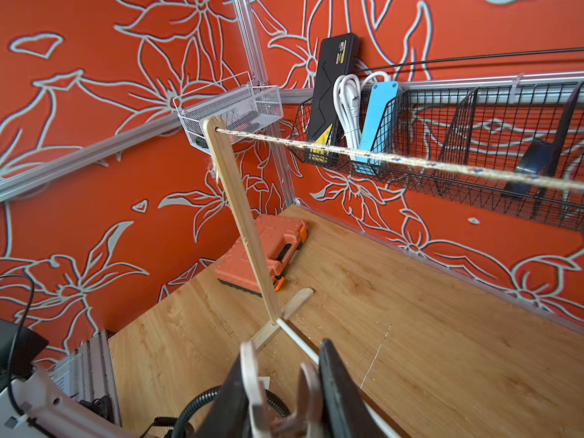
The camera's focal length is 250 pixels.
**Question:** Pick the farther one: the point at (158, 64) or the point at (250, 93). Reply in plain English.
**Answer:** The point at (250, 93), by depth.

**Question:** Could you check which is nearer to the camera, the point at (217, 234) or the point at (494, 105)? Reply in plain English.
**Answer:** The closer one is the point at (494, 105).

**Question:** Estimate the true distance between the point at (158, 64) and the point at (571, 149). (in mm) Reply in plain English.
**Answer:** About 840mm, straight-line.

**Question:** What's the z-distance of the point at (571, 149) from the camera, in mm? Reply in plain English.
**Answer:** It's roughly 365mm from the lens.

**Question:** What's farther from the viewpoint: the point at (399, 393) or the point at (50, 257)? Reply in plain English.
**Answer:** My answer is the point at (50, 257).

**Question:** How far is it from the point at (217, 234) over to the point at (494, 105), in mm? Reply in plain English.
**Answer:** I'd say 798mm.

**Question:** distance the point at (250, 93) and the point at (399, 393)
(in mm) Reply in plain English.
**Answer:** I'd say 801mm.

